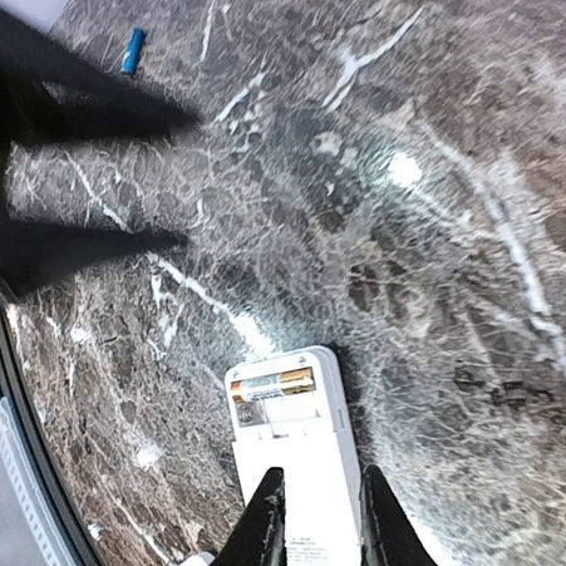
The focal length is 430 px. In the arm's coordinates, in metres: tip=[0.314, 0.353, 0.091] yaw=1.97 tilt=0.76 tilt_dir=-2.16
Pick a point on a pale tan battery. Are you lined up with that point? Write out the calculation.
Pale tan battery: at (289, 383)
Where the gripper would land, going straight down: (411, 424)
Gap right in the picture ≈ -0.048 m
Gap up in the picture ≈ 0.017 m
Picture right, in the arm's axes = (cos(yaw), sin(yaw)) = (cos(1.97), sin(1.97)) = (-0.389, 0.921)
Picture up, in the arm's axes = (-sin(yaw), cos(yaw)) = (-0.921, -0.389)
Move = gap right × picture right + gap up × picture up = -0.048 × (-0.389, 0.921) + 0.017 × (-0.921, -0.389) = (0.003, -0.051) m
Target = tip + move = (0.314, 0.353) + (0.003, -0.051) = (0.317, 0.302) m
Distance to move = √(0.003² + (-0.051)²) = 0.051 m
Lined up (within 0.02 m)? 0.051 ≥ 0.02, so no
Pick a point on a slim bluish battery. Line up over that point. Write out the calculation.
Slim bluish battery: at (136, 42)
Where the gripper would land, going straight down: (411, 424)
Gap right in the picture ≈ -0.203 m
Gap up in the picture ≈ 0.262 m
Picture right, in the arm's axes = (cos(yaw), sin(yaw)) = (cos(1.97), sin(1.97)) = (-0.389, 0.921)
Picture up, in the arm's axes = (-sin(yaw), cos(yaw)) = (-0.921, -0.389)
Move = gap right × picture right + gap up × picture up = -0.203 × (-0.389, 0.921) + 0.262 × (-0.921, -0.389) = (-0.162, -0.289) m
Target = tip + move = (0.314, 0.353) + (-0.162, -0.289) = (0.152, 0.064) m
Distance to move = √((-0.162)² + (-0.289)²) = 0.331 m
Lined up before moving (within 0.02 m)? 0.331 ≥ 0.02, so no
